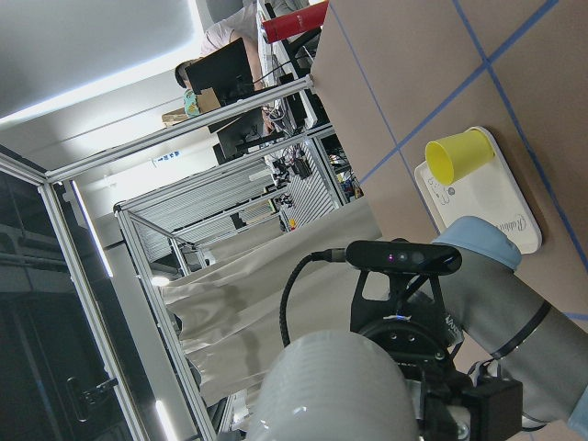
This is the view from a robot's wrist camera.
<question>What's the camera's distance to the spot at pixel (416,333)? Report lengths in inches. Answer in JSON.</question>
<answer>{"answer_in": 12.7}</answer>
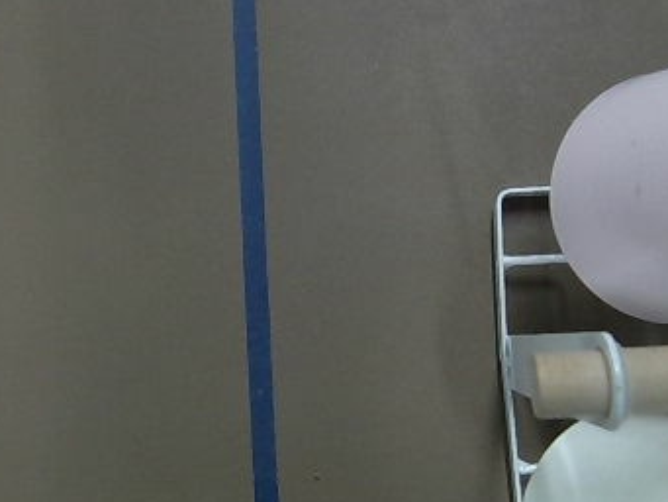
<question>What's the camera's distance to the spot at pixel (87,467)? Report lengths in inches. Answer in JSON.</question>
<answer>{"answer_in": 14.5}</answer>
